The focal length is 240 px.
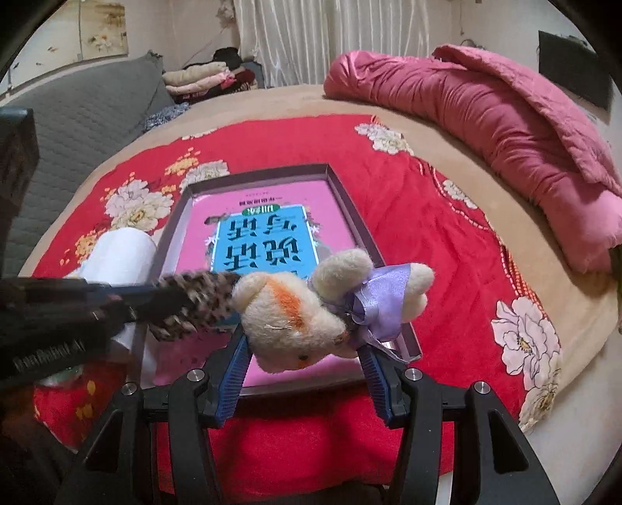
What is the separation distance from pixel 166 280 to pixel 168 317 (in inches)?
0.98

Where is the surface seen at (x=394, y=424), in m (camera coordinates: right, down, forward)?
(0.028, 0.052, 0.062)

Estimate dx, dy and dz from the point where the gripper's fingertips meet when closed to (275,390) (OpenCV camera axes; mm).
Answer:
(-22, 44, 10)

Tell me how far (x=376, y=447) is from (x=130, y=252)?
10.69 inches

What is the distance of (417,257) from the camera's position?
24.4 centimetres

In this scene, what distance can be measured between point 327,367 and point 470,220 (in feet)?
0.929

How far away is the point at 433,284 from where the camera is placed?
0.711ft

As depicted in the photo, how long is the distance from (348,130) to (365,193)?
12.06 inches

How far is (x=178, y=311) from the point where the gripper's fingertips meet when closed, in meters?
0.082

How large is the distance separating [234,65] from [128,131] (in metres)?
1.438

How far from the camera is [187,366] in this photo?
0.174 meters

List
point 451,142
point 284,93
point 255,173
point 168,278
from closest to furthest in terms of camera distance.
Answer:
point 168,278
point 255,173
point 451,142
point 284,93

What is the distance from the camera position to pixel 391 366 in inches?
3.24

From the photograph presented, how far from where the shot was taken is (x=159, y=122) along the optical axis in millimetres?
1032

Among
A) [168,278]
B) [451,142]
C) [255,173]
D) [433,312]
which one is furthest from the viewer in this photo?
[451,142]

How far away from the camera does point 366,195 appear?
12.91 inches

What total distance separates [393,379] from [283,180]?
0.331 meters

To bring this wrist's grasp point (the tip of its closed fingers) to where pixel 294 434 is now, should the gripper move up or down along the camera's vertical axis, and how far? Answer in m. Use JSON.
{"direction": "down", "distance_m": 0.082}

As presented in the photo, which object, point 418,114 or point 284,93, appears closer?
point 418,114

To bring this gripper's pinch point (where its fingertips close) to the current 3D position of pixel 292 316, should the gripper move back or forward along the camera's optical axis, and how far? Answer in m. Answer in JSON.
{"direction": "back", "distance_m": 0.031}

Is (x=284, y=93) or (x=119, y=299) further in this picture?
(x=284, y=93)

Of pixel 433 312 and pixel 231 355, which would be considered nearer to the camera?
pixel 231 355

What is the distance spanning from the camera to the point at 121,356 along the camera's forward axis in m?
0.143

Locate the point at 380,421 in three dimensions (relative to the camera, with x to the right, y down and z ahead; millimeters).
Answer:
(53, 113, 142)

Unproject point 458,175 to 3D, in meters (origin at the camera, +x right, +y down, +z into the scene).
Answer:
(0.306, -0.182, 0.389)

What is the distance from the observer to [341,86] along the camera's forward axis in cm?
81.7

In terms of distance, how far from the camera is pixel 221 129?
23.06 inches
